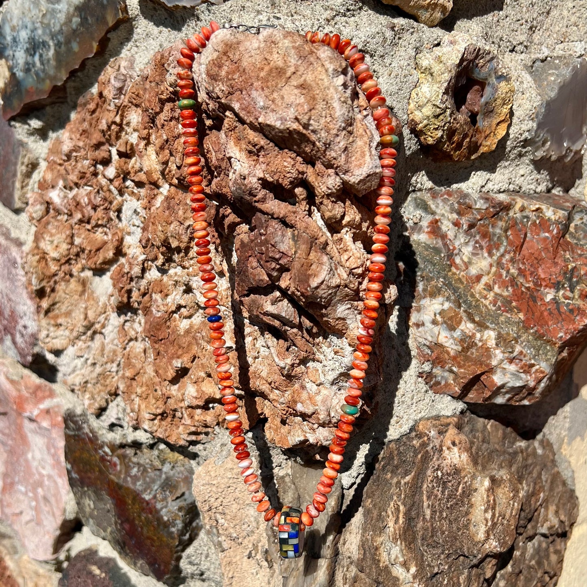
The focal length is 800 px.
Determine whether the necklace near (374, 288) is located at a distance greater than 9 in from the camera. Yes.
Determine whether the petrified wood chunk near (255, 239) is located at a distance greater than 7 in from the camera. Yes.
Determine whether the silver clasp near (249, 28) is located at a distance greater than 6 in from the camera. Yes.
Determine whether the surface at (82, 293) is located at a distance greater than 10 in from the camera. Yes.
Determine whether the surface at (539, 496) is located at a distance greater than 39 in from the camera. No.
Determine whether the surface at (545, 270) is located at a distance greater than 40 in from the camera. No.
